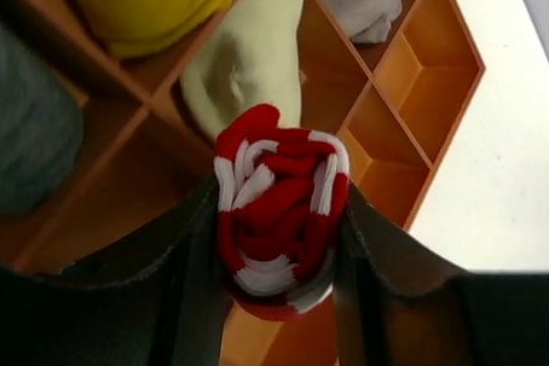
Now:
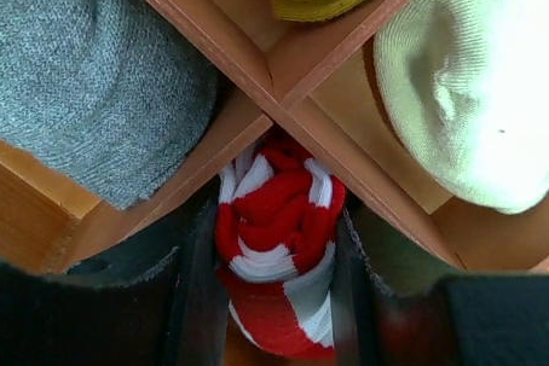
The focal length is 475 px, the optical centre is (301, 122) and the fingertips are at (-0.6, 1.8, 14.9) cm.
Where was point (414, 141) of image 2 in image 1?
[215, 133]
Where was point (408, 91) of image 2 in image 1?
[208, 99]
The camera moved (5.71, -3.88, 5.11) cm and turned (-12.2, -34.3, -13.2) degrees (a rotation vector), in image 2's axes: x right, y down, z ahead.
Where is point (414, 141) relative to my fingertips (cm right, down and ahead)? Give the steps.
Match in image 1: (215, 133)
Lens distortion: small
Without the rotation = (215, 133) rotated by (12.2, 34.3, 13.2) degrees = (525, 39)
Parallax in x = 525 - 414 = 111 px
Pixels from centre = 525 - 301 = 224 px
Depth = (focal length * move right - pixels from centre * move ahead) / parallax = (475 * 5.71 - 224 * 5.11) / 111 = (2712.25 - 1144.64) / 111 = 1567.61 / 111 = 14.1 cm
Right of the camera = (x - centre x) * depth / focal length = (414 - 301) * 14.1 / 475 = 3.4 cm
Down from the camera = (y - centre y) * depth / focal length = (141 - 122) * 14.1 / 475 = 0.6 cm
Offset = (right, down, depth) - fingertips = (3.4, 0.6, 14.1) - (-0.6, 1.8, 14.9) = (4.0, -1.2, -0.8) cm
Would closing now pinch that exact spot? maybe
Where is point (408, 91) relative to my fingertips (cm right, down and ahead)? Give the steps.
Match in image 1: (208, 99)
Lens distortion: small
Without the rotation = (208, 99) rotated by (12.2, 34.3, 13.2) degrees = (528, 0)
Parallax in x = 528 - 408 = 120 px
Pixels from centre = 528 - 301 = 227 px
Depth = (focal length * move right - pixels from centre * move ahead) / parallax = (475 * 5.71 - 227 * 5.11) / 120 = (2712.25 - 1159.97) / 120 = 1552.28 / 120 = 12.9 cm
Right of the camera = (x - centre x) * depth / focal length = (408 - 301) * 12.9 / 475 = 2.9 cm
Down from the camera = (y - centre y) * depth / focal length = (91 - 122) * 12.9 / 475 = -0.8 cm
Offset = (right, down, depth) - fingertips = (2.9, -0.8, 12.9) - (-0.6, 1.8, 14.9) = (3.5, -2.6, -2.0) cm
Would closing now pinch that exact spot? no
